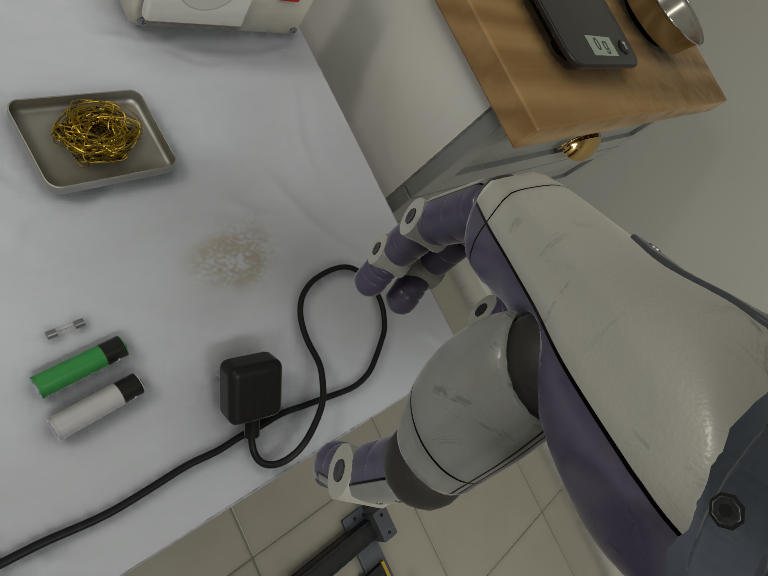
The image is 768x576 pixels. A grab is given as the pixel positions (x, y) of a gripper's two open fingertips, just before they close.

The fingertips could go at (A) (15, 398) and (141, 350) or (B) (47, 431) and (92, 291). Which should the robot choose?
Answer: A

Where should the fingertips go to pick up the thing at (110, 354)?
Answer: [[3, 401], [144, 338]]

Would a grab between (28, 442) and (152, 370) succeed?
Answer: Yes

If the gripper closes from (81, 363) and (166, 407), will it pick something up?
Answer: No

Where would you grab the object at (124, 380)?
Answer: [[25, 439], [156, 375]]

